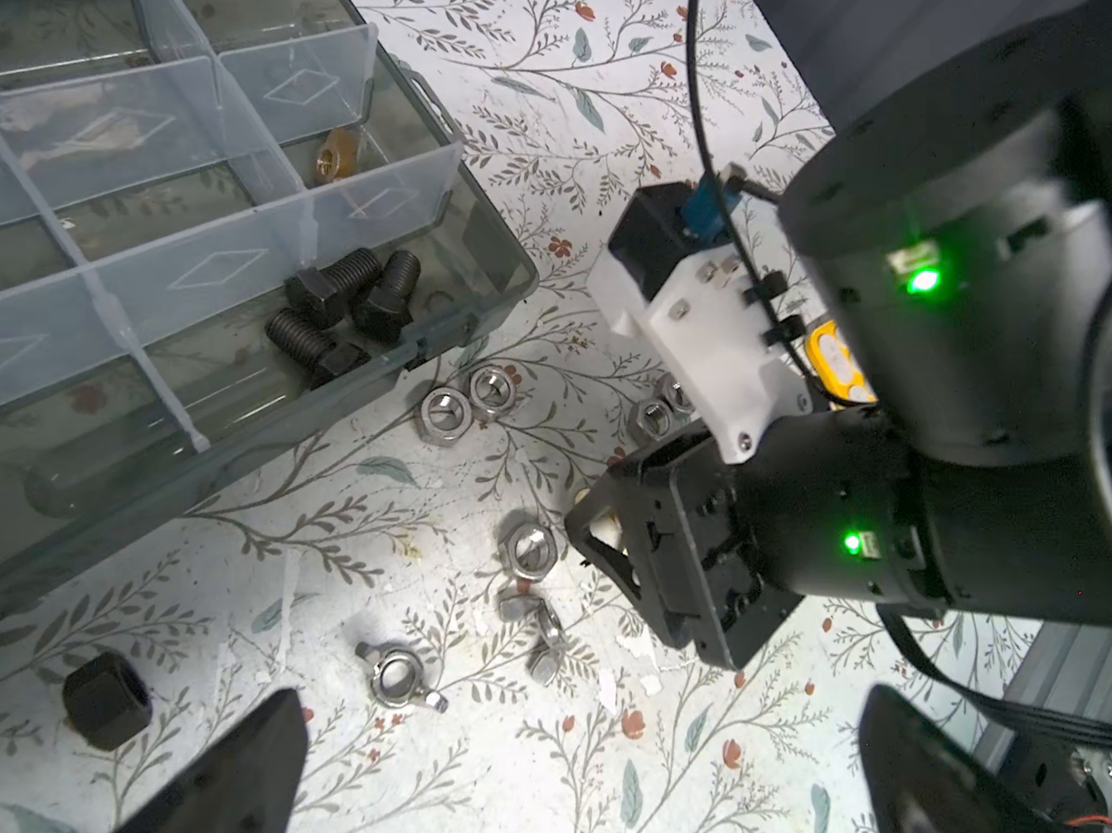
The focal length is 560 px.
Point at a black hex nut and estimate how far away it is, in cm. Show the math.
Position in the image: (103, 692)
Opposite edges: (82, 666), (130, 738)
Size in pixels = √((130 - 82)² + (738 - 666)²) = 87 px
Physical size ≈ 2.6 cm
Distance from the camera = focal length × physical size / size in pixels = 560 × 2.6 / 87 = 16.7 cm
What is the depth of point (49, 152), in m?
0.203
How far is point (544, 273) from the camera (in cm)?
32.2
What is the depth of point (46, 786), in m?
0.175
